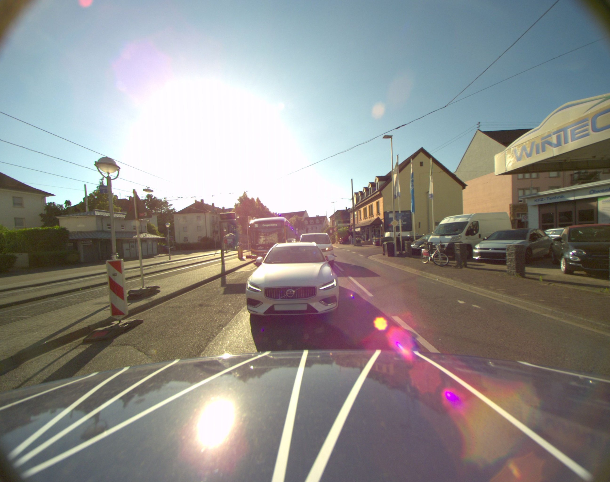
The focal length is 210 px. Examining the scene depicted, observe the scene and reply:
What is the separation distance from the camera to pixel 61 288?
31.6ft

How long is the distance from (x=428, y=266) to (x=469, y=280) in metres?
3.24

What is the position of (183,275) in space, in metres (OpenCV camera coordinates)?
(-6.68, 1.74, 11.66)

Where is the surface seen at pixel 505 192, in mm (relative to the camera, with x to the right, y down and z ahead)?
(28341, -7168, 30417)

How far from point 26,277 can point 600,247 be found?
28005 mm

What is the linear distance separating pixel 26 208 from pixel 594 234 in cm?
5530

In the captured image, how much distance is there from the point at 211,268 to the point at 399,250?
548 inches

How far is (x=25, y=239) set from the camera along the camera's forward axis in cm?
1995

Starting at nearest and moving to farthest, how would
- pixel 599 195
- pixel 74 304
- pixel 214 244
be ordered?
1. pixel 74 304
2. pixel 599 195
3. pixel 214 244

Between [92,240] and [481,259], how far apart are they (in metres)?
34.3

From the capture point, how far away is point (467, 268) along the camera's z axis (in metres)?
9.23

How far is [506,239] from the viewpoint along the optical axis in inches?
420

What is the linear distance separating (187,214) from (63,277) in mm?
51340

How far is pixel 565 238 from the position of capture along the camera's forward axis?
725cm

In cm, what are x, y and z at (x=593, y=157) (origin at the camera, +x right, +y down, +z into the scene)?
(987, -295, 735)

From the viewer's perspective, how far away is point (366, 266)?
12021mm

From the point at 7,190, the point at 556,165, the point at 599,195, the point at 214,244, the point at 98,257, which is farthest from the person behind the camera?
the point at 214,244

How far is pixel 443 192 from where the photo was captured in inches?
1163

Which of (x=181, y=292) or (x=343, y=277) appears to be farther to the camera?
(x=343, y=277)

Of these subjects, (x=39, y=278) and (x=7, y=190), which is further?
(x=7, y=190)

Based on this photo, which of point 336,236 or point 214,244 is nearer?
point 336,236

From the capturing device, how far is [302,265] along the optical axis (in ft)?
20.5

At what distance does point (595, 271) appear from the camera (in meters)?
5.94
